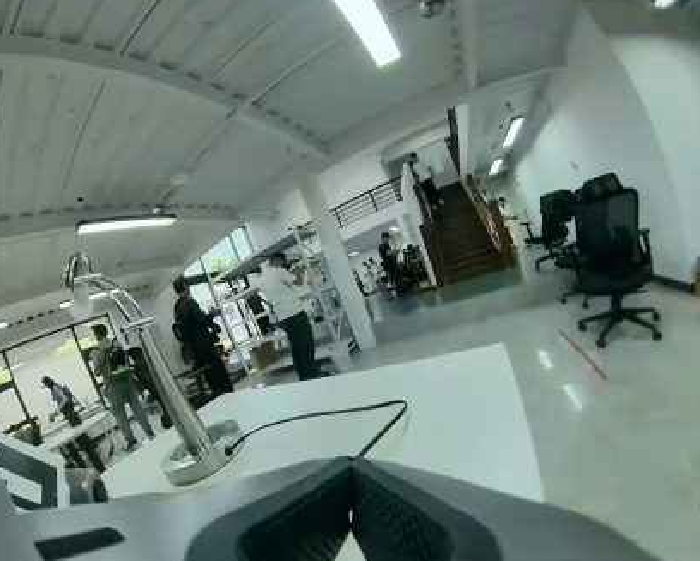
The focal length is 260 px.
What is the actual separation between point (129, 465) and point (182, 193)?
359.7 cm

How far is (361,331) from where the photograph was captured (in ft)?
11.62

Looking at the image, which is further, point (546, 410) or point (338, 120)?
point (338, 120)

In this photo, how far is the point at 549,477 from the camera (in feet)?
2.37

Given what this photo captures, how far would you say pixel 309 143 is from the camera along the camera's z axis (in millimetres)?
3107

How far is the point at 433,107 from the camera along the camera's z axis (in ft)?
9.45

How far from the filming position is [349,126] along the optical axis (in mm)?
3248

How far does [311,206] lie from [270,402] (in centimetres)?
339.8

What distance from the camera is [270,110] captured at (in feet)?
8.03

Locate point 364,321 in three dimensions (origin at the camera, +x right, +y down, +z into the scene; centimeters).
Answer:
(20.2, 56.2, 354.6)

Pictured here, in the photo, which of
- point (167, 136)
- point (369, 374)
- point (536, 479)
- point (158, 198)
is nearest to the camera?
point (536, 479)

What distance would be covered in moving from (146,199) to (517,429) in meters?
3.97

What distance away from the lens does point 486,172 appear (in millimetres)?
5159

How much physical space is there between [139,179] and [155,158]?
1.209 ft

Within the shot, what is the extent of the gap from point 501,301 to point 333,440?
3.34 metres

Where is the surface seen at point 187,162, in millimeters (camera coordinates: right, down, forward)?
(-1780, -1388, 2615)

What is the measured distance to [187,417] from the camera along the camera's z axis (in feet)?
1.07

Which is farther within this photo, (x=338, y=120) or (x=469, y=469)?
(x=338, y=120)

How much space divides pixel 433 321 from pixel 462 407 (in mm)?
3343

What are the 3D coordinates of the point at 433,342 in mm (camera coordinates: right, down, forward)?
(963, 689, 2844)

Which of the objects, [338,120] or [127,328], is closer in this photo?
[127,328]

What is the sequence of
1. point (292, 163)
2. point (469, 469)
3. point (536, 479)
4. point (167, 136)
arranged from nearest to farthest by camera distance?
point (536, 479)
point (469, 469)
point (167, 136)
point (292, 163)

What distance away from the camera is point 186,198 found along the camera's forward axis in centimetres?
328.5
